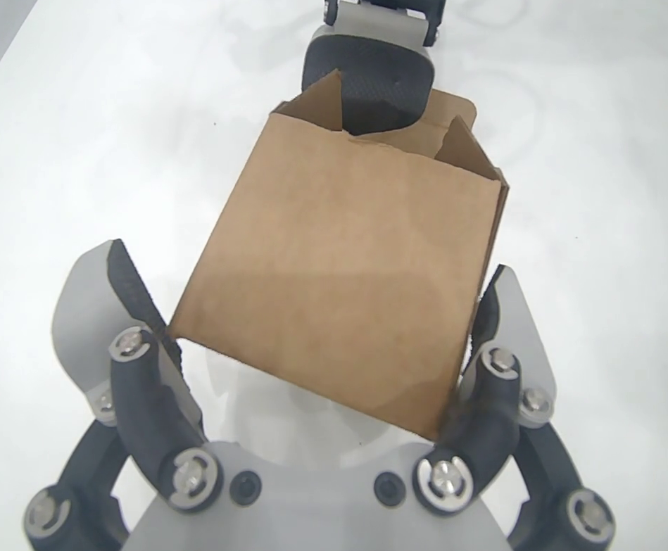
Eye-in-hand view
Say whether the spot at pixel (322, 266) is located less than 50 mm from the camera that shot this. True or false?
false
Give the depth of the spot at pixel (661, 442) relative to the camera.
157 mm
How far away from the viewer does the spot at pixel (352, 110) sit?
144 mm
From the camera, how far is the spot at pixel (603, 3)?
227 mm
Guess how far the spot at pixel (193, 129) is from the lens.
201 mm
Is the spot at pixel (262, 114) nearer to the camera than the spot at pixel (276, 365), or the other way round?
the spot at pixel (276, 365)
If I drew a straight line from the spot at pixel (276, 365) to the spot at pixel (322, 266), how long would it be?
29 mm
